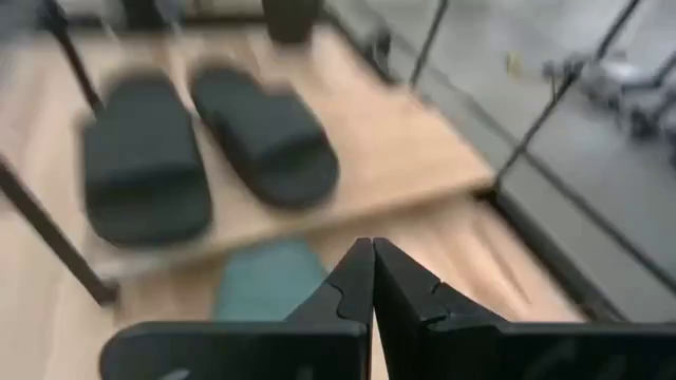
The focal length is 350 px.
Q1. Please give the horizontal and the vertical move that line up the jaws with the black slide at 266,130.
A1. left: 75 millimetres, then up: 0 millimetres

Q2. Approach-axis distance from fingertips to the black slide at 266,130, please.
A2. 209 millimetres

